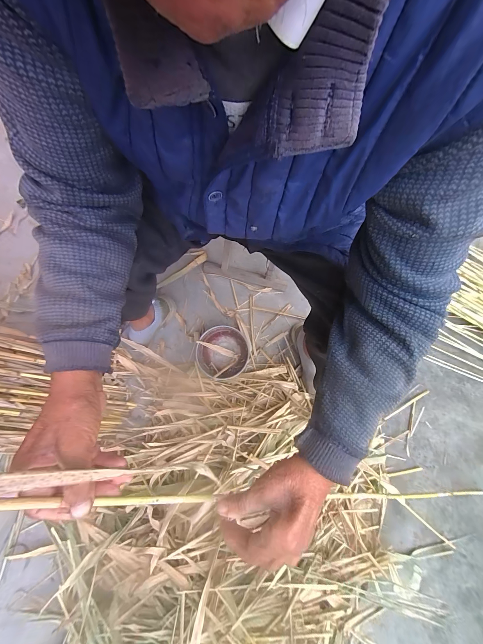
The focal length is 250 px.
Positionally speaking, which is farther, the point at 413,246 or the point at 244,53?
the point at 413,246

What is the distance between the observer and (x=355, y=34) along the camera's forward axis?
12.1 centimetres

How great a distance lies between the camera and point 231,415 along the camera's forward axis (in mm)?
739

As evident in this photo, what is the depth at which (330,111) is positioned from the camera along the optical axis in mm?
145

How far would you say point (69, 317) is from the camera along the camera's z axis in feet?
0.893

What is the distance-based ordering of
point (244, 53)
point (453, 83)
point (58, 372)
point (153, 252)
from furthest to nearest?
point (153, 252) → point (58, 372) → point (244, 53) → point (453, 83)

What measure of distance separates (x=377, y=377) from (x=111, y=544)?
0.653 m

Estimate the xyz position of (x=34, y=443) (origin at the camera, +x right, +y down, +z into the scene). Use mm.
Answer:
(-191, 112, 233)

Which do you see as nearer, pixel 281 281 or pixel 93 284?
pixel 93 284

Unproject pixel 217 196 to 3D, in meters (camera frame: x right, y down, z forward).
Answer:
(-0.025, -0.135, 0.271)

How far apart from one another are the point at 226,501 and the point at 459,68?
38.8 centimetres

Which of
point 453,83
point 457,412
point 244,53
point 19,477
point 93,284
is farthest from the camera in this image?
point 457,412

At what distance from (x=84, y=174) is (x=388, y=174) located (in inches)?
11.23

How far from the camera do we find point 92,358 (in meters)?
0.278

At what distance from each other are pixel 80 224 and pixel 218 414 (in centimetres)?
59.4

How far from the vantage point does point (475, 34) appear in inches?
4.90

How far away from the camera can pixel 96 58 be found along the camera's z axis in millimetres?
173

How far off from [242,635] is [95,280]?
0.703 meters

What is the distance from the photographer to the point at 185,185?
0.267m

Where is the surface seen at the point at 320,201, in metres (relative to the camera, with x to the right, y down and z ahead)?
(0.072, -0.110, 0.230)

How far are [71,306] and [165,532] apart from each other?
55.6 centimetres

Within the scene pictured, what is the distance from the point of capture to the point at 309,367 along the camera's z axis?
0.770m
